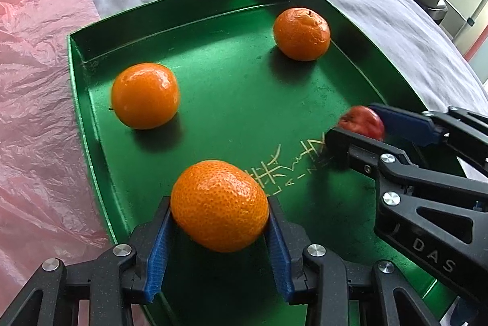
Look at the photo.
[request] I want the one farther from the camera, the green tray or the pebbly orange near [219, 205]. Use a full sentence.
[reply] Of the two, the green tray and the pebbly orange near [219, 205], the farther is the green tray.
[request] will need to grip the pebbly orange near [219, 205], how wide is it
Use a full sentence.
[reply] The true width of the pebbly orange near [219, 205] is 42 millimetres.
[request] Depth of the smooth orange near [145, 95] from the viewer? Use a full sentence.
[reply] The camera sees the smooth orange near [145, 95] at a depth of 128 millimetres.
